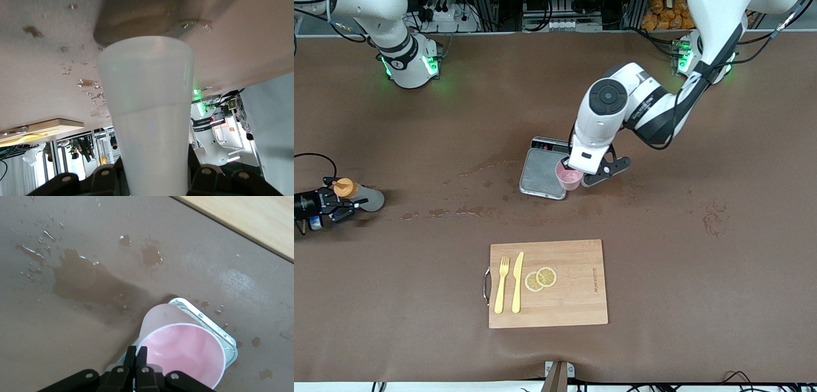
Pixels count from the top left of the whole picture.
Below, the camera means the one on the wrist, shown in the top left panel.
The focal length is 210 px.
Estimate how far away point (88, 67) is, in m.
0.186
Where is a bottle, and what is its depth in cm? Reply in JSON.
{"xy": [148, 97], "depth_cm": 11.6}
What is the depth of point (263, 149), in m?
2.034
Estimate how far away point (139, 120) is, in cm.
11.8
